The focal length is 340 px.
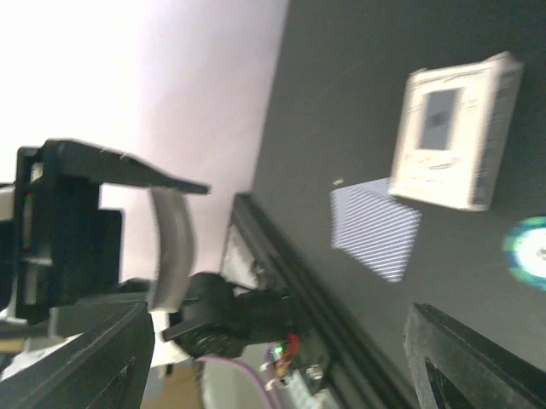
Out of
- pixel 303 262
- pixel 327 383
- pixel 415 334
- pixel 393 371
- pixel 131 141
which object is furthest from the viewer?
pixel 131 141

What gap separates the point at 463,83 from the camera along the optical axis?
0.208m

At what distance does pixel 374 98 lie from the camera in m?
0.311

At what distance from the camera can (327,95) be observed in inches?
15.33

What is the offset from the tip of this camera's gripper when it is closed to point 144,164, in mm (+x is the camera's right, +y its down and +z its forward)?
(-73, -56, 92)

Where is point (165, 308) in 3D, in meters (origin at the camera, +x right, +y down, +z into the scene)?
(-0.049, 0.049, 0.157)

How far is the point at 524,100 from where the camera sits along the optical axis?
0.192m

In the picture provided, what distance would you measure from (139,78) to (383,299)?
49.1 cm

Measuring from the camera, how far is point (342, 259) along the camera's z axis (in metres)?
0.343

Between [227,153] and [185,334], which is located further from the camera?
[227,153]

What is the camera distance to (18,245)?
18.0 centimetres

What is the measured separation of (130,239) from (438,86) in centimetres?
58.8

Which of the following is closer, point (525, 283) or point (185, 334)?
point (525, 283)

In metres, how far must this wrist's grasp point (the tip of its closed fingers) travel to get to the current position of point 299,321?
0.321

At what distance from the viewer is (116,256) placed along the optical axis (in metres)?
0.230

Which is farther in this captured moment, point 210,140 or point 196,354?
point 210,140

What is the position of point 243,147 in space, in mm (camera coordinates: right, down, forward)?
(-51, -113, 652)

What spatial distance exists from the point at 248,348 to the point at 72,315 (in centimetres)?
40.5

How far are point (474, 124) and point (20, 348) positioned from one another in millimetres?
507

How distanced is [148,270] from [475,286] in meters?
0.616

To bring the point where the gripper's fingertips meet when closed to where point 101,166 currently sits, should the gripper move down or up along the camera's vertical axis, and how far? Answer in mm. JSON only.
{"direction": "up", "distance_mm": 54}

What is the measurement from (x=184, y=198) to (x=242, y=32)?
0.492 metres

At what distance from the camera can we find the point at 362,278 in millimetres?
315

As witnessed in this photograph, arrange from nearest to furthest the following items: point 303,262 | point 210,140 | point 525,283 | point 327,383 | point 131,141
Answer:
point 525,283 < point 327,383 < point 303,262 < point 131,141 < point 210,140

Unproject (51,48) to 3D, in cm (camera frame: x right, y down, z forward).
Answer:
(-31.9, -23.1, 48.3)

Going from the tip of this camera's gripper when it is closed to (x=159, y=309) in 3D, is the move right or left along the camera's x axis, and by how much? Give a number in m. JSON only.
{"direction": "left", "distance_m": 0.054}

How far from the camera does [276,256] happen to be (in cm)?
46.8
